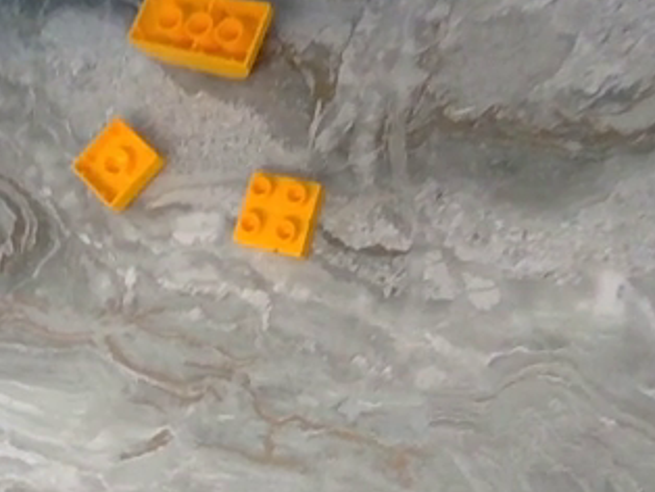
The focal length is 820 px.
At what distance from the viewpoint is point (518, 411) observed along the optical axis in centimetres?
30.7

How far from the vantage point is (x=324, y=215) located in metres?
0.345

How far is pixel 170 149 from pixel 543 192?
0.548 ft

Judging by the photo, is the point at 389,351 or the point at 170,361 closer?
the point at 389,351

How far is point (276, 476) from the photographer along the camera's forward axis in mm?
325

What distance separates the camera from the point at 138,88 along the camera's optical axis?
1.266ft

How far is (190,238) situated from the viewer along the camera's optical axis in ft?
1.177

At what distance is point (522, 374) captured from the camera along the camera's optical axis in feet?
1.017

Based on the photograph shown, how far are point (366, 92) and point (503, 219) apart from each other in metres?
0.082

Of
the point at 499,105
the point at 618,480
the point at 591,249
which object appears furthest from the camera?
the point at 499,105

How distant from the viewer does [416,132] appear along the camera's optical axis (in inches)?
13.51

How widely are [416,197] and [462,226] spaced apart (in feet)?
0.074

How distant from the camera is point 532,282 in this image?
316 millimetres

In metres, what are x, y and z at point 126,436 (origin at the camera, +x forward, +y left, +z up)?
(0.344, 0.083, -0.078)

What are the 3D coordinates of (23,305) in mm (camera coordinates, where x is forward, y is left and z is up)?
(373, 139, -27)

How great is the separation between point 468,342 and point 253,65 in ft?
0.519

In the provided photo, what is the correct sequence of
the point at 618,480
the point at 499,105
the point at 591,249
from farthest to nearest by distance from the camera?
the point at 499,105, the point at 591,249, the point at 618,480

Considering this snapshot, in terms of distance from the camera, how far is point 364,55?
35.9 centimetres

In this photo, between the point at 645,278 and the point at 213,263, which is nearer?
the point at 645,278

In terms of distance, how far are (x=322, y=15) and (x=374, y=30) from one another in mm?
27

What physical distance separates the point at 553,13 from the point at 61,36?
24.3 cm

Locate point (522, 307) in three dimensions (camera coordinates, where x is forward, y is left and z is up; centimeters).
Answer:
(31.5, -7.3, -2.2)

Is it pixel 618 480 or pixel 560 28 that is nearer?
pixel 618 480
